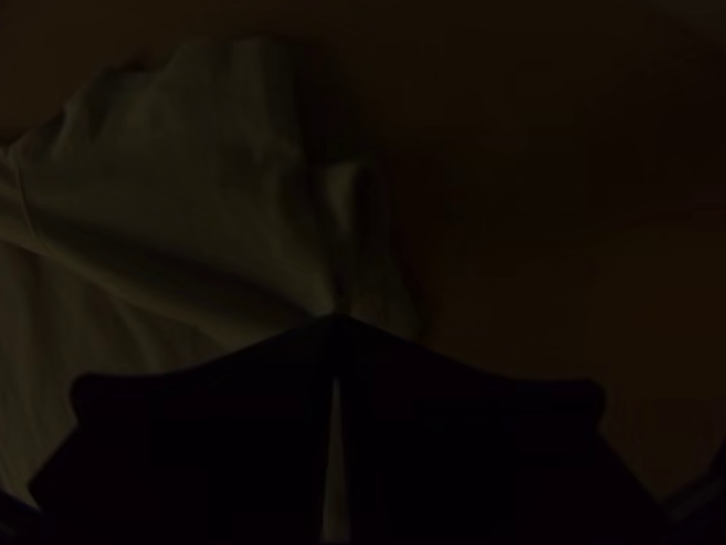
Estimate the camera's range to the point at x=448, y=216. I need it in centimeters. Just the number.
18.0
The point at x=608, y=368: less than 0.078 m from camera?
no
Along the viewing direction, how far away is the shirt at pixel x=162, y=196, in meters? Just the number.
0.147
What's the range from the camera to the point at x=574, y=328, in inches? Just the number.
7.2
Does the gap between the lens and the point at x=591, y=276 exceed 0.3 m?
no
